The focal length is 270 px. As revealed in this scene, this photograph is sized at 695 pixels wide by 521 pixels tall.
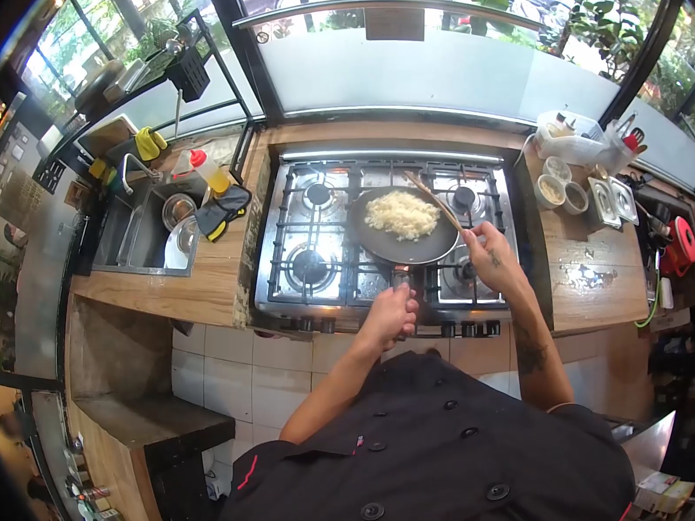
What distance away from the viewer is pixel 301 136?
2.843 feet

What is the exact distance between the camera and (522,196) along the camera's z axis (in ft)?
2.57

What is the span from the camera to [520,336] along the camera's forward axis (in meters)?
0.36

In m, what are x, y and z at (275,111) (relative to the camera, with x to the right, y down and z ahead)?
(-0.258, -0.513, 0.810)

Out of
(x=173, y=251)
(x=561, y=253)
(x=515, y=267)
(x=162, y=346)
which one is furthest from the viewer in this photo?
(x=162, y=346)

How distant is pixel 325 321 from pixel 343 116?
67.1 cm

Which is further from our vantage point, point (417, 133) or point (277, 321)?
point (277, 321)

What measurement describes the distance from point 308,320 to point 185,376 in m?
1.47

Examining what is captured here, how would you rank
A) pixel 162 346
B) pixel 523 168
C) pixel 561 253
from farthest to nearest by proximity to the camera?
pixel 162 346 > pixel 523 168 > pixel 561 253

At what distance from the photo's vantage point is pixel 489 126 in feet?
2.45

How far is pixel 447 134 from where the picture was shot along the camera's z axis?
2.587ft

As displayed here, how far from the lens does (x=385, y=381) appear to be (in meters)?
0.46

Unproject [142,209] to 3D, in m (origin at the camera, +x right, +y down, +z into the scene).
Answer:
(-0.874, -0.215, 0.886)

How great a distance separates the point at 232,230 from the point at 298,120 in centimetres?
44.1

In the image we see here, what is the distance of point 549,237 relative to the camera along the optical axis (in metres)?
0.65

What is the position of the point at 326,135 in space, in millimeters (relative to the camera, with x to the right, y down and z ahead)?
(-78, -424, 854)

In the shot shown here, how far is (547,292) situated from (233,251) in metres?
0.94

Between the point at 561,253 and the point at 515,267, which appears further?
the point at 561,253

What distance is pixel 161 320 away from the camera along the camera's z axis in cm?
163.8

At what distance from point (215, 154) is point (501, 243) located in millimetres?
990

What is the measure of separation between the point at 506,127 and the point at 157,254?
145.2 cm

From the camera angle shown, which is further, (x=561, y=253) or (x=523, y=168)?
(x=523, y=168)

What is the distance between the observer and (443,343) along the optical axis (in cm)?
140.2
